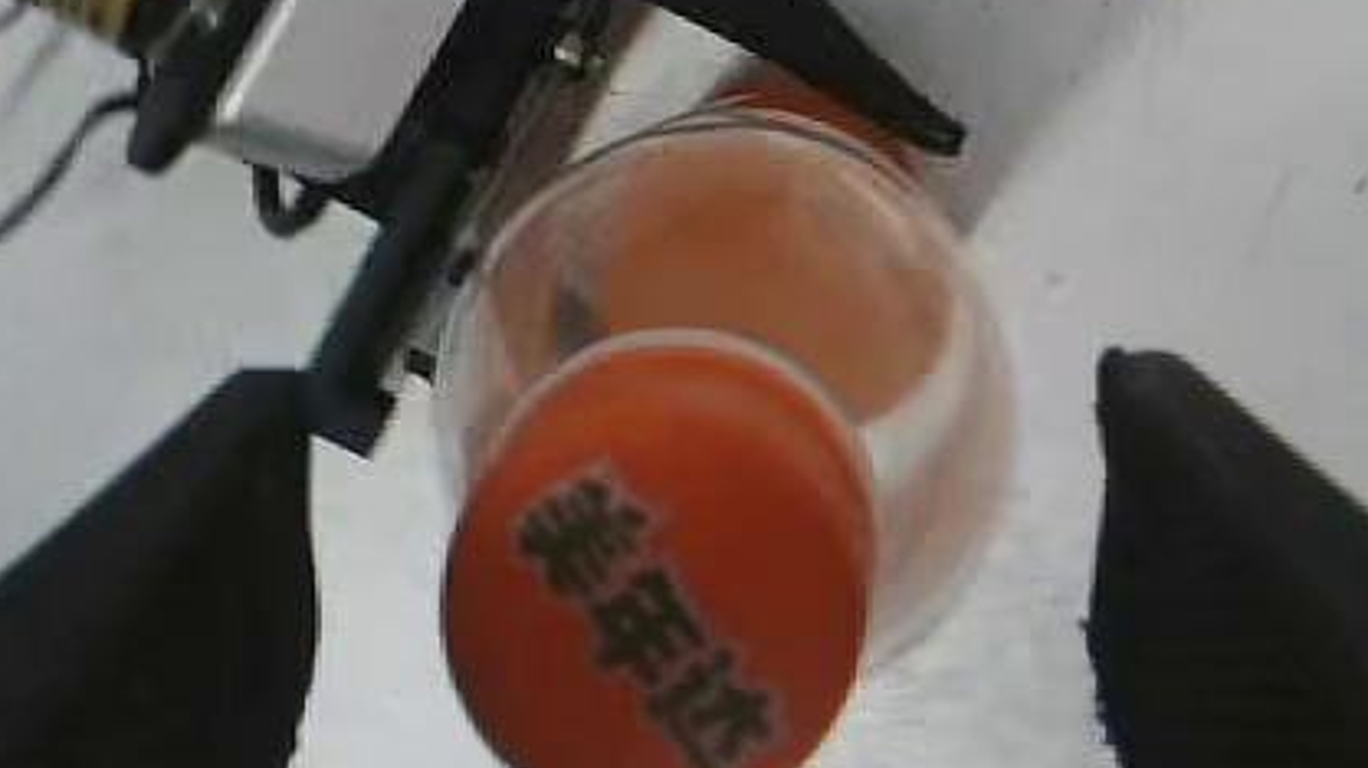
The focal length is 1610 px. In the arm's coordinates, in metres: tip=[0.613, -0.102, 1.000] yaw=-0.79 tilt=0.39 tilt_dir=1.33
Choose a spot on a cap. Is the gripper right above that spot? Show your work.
Cap: at (654, 579)
Going straight down, the gripper lands at: (707, 493)
Gap right in the picture: about 0.000 m
Gap up in the picture: about -0.001 m
Picture right, in the arm's axes = (cos(yaw), sin(yaw)) = (cos(-0.79), sin(-0.79)) = (0.704, -0.710)
Picture up, in the arm's axes = (-sin(yaw), cos(yaw)) = (0.710, 0.704)
Move = gap right * picture right + gap up * picture up = 0.000 * (0.704, -0.710) + (-0.001) * (0.710, 0.704) = (-0.001, -0.001) m
Goal = tip + move = (0.613, -0.102) + (-0.001, -0.001) = (0.612, -0.103) m
Distance to move = sqrt((-0.001)^2 + (-0.001)^2) = 0.001 m
Lined up (within 0.02 m)? 0.001 < 0.02, so yes
